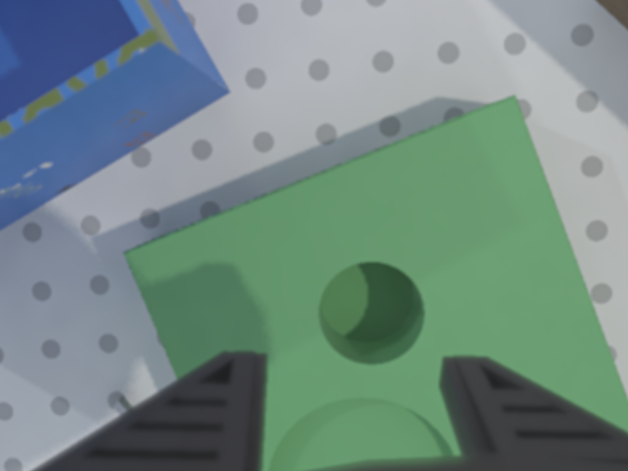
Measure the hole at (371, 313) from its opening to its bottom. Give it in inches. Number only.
0.8

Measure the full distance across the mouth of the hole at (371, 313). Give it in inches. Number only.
1.0

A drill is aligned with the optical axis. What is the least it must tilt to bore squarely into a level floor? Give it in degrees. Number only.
7

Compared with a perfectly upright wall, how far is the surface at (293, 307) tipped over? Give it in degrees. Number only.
90

